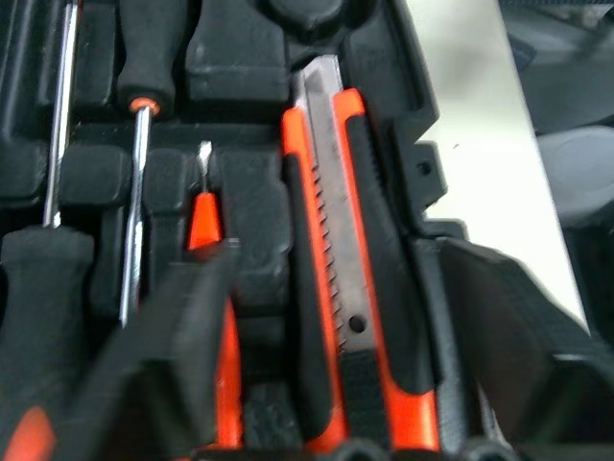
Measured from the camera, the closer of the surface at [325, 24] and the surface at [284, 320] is the surface at [284, 320].
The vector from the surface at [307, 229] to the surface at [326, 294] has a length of 0.8 inches.
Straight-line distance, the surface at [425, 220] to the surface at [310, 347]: 2.0 inches.
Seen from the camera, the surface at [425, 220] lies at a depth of 4.6 inches.
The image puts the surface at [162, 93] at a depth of 4.8 inches.
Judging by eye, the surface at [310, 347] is 4.3 inches from the camera.
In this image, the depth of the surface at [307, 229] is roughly 4.6 inches.
